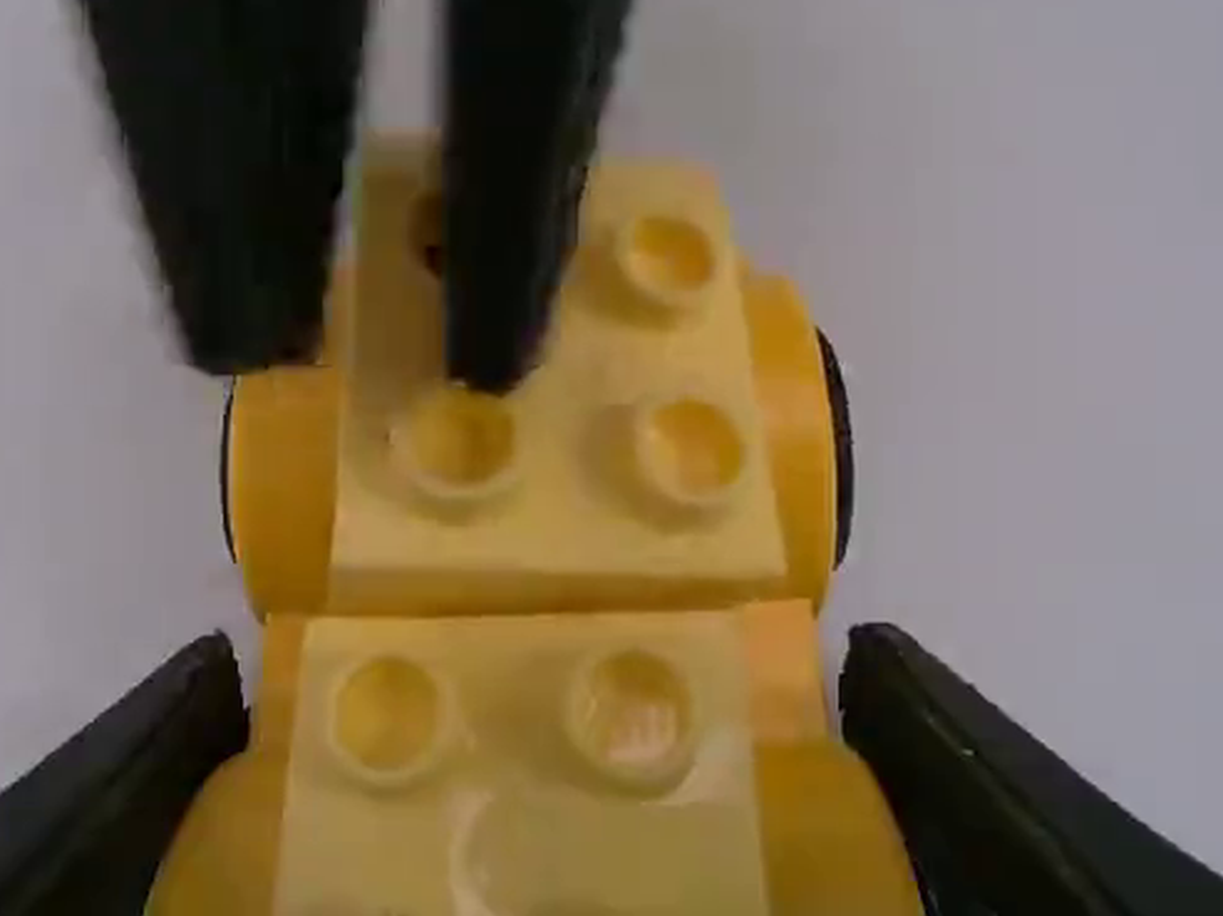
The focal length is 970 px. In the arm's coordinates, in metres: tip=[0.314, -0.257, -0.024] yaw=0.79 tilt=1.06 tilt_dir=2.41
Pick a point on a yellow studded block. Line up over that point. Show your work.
Yellow studded block: pixel (547, 765)
Spot straight below the gripper: (547, 686)
Offset right in the picture ≈ 0.003 m
Offset up in the picture ≈ -0.013 m
Picture right, in the arm's axes = (cos(yaw), sin(yaw)) = (cos(0.79), sin(0.79)) = (0.704, 0.710)
Picture up, in the arm's axes = (-sin(yaw), cos(yaw)) = (-0.710, 0.704)
Move = offset right * picture right + offset up * picture up = 0.003 * (0.704, 0.710) + (-0.013) * (-0.710, 0.704) = (0.011, -0.007) m
Goal = tip + move = (0.314, -0.257) + (0.011, -0.007) = (0.325, -0.264) m
Length of the move = sqrt(0.011^2 + (-0.007)^2) = 0.013 m
Lined up before the move (within 0.02 m)? 0.013 < 0.02, so yes
